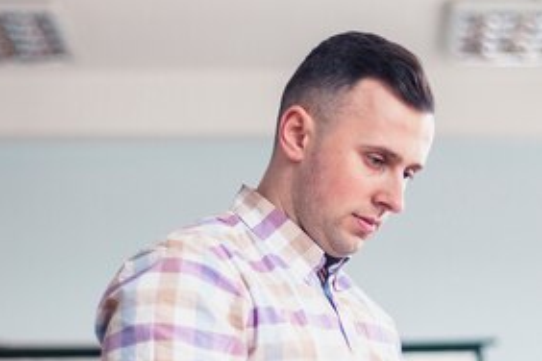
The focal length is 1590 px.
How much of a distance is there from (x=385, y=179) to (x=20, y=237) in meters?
3.48

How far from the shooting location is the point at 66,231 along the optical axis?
4943 mm

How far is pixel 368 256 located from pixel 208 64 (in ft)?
2.51

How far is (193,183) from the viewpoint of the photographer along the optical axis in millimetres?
4949

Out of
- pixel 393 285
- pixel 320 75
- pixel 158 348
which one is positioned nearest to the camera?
pixel 158 348

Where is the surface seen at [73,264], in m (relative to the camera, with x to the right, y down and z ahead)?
(-0.61, 0.26, 4.91)

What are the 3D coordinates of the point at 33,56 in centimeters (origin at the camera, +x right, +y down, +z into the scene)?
(-71, -37, 480)

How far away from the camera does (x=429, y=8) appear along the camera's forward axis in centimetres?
442

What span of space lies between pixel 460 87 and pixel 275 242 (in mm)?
3379

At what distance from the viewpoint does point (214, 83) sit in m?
4.94

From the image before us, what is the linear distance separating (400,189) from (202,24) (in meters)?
3.03

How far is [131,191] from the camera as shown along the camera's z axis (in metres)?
4.96

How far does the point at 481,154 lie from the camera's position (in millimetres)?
4934

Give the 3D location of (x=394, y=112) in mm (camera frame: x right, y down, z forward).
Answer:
(123, -68, 1578)

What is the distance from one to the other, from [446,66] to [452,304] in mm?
725

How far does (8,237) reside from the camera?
195 inches

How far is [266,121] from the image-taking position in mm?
4896

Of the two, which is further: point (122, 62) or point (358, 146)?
point (122, 62)

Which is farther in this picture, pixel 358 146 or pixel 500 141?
pixel 500 141

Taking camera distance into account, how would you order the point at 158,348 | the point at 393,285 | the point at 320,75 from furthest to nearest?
1. the point at 393,285
2. the point at 320,75
3. the point at 158,348

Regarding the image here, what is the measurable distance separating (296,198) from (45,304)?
3.36 metres

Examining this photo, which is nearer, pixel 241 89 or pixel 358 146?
pixel 358 146

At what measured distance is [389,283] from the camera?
4.82 m
